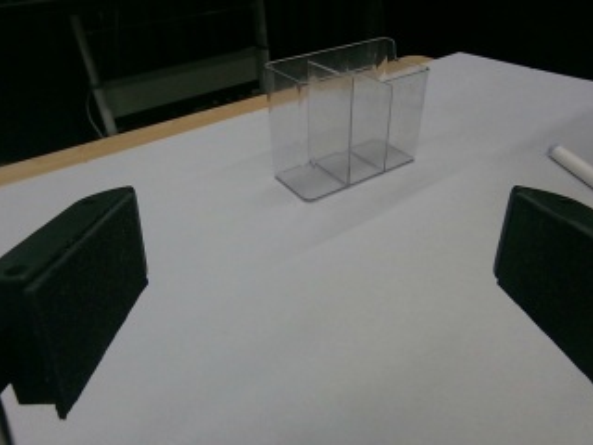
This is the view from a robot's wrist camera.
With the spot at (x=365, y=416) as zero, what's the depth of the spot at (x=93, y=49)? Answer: 160.1 cm
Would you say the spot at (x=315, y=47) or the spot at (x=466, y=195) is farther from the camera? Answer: the spot at (x=315, y=47)
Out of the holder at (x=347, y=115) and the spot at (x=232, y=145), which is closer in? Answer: the holder at (x=347, y=115)
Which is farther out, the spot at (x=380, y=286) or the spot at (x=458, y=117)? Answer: the spot at (x=458, y=117)
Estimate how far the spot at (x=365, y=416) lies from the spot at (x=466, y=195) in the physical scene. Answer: 21.7 cm
